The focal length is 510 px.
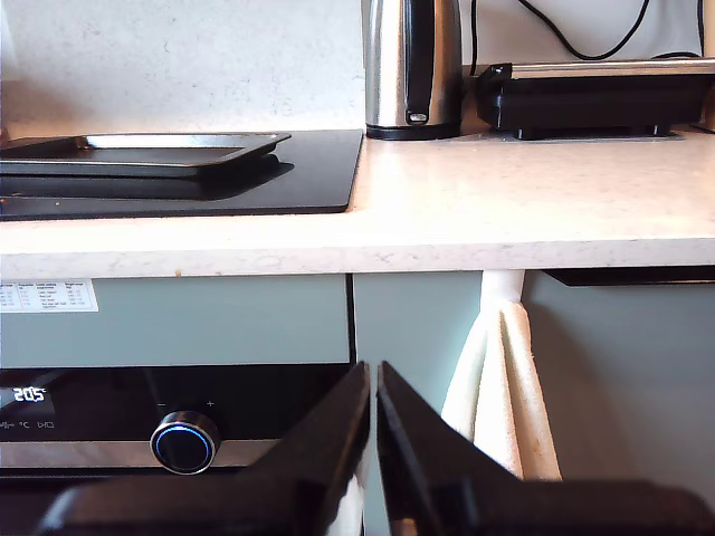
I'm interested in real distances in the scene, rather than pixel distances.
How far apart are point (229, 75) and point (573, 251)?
2.252 feet

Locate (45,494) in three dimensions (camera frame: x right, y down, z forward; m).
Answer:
(-0.269, 0.191, 0.429)

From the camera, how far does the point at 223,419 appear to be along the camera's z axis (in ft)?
1.36

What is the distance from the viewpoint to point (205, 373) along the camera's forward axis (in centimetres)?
39.7

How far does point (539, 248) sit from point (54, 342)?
0.35 m

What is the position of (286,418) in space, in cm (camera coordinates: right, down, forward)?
(-6.4, 12.3, 41.7)

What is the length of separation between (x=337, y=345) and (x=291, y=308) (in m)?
0.05

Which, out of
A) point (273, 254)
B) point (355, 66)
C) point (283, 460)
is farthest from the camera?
point (355, 66)

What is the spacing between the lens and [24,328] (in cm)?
37.1

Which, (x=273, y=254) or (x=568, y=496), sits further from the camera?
(x=273, y=254)

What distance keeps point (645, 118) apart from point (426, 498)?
0.67 meters

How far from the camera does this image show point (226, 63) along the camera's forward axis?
81.8cm

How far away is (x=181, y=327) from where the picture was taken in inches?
14.76

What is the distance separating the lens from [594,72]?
0.59 meters

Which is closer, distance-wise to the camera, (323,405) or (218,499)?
(218,499)

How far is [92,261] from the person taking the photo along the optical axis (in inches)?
12.75

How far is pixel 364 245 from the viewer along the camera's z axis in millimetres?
320

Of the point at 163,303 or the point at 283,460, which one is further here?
the point at 163,303

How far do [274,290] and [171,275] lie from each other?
0.07 metres

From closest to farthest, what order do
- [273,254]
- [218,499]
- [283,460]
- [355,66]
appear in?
[218,499]
[283,460]
[273,254]
[355,66]

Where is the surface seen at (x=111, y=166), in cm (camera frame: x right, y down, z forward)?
(-20.4, -8.2, 41.3)

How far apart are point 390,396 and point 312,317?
27.0cm

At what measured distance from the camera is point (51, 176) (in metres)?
0.43
